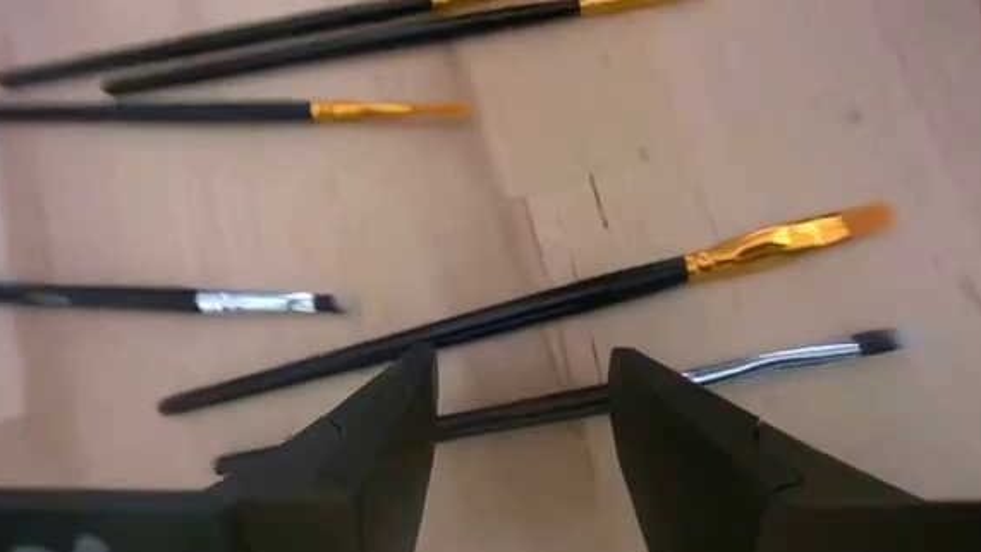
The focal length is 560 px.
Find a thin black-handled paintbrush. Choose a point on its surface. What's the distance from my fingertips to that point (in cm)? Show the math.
Where the fingertips would meet: pixel (534, 407), depth: about 10.9 cm
Thin black-handled paintbrush: pixel (772, 243), depth: about 12.2 cm
Forward = object depth - fingertip depth = 12.2 - 10.9 = 1.3 cm
Right of the fingertips: about 5.3 cm
Down from the fingertips: about -3.4 cm
Total distance = sqrt(forward^2 + right^2 + down^2) = sqrt(1.3^2 + 5.3^2 + (-3.4)^2) = 6.4 cm
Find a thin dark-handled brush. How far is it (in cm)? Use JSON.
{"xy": [383, 36], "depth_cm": 14.4}
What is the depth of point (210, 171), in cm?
14.8
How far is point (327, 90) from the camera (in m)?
0.146
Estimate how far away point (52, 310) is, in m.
0.150
